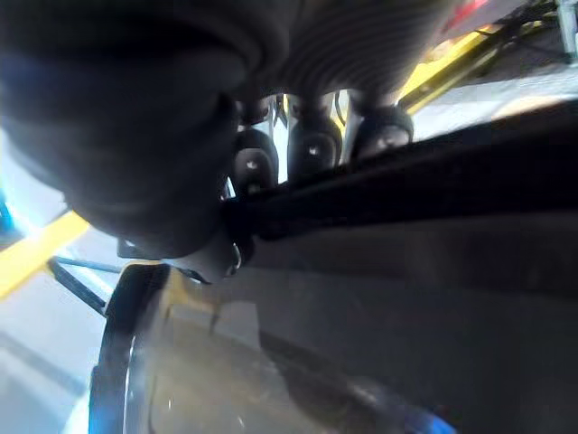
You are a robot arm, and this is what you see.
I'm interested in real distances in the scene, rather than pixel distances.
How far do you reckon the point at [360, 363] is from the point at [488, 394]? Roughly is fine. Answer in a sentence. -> I'd say 3 centimetres.
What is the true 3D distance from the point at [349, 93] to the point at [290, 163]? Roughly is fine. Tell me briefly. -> Around 3 centimetres.
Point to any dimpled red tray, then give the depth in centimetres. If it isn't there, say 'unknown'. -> unknown
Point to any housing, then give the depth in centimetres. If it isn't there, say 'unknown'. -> [434, 271], 8 centimetres
